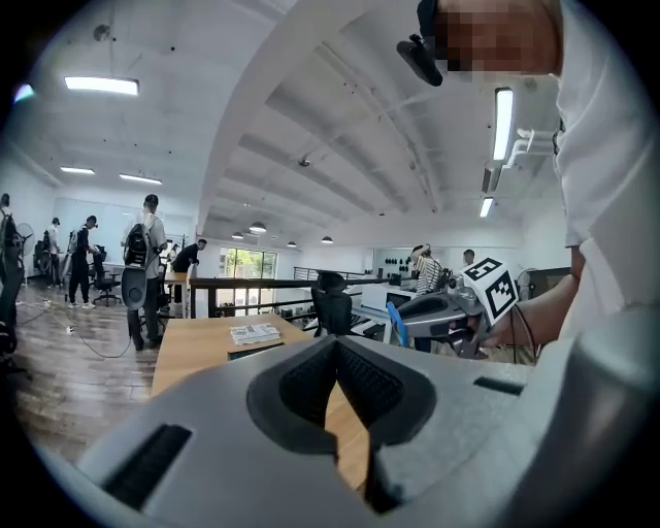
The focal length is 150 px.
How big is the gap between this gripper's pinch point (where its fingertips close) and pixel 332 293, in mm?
1109

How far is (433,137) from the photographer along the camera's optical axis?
1.971m

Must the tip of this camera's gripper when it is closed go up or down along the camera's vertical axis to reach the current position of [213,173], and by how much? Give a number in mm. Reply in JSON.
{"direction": "up", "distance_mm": 1092}

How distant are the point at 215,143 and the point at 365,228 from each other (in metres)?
5.828

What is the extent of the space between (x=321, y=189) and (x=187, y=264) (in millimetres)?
4252

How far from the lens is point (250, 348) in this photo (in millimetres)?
668

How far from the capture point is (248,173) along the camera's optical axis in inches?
152.60

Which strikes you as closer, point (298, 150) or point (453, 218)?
point (298, 150)

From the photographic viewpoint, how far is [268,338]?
2.551ft

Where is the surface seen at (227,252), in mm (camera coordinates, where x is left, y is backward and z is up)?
(4304, -5731, 384)

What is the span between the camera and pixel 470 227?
13.548ft

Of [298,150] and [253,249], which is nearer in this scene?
[298,150]

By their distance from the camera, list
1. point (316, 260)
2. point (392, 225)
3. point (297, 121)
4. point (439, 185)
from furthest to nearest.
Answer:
point (316, 260) → point (392, 225) → point (439, 185) → point (297, 121)

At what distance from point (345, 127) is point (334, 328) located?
313.0 cm

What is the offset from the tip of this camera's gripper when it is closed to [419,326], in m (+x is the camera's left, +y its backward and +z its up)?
(-0.115, -0.084, -0.038)

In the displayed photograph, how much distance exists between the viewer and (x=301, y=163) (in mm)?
2309

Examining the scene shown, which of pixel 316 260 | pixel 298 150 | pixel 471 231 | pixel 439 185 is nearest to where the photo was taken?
pixel 298 150

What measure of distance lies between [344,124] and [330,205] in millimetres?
3883

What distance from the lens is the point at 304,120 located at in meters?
2.061

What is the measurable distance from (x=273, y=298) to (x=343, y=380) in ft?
26.943

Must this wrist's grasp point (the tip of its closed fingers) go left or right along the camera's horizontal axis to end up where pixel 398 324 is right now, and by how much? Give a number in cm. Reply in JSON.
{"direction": "right", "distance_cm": 8.9}

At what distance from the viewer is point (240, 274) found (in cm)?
590.0

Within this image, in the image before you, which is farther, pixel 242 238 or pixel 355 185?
pixel 242 238

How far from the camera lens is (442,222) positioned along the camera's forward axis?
471.6 cm

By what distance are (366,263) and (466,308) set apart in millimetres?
5883

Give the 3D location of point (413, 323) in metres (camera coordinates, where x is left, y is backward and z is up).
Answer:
(-0.115, -0.198, -0.088)

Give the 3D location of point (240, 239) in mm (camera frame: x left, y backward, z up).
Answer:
(3856, -6038, 921)
